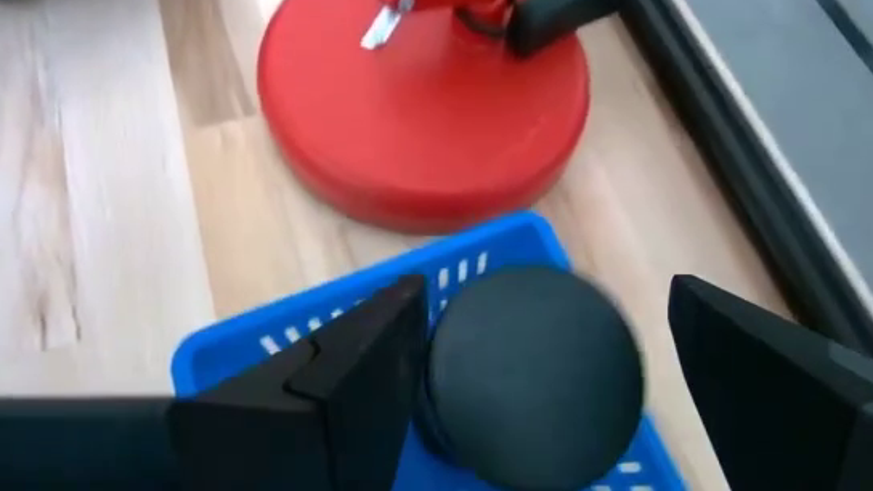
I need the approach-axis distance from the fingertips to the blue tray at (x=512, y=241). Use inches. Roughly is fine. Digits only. 2
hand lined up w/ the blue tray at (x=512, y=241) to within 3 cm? Yep
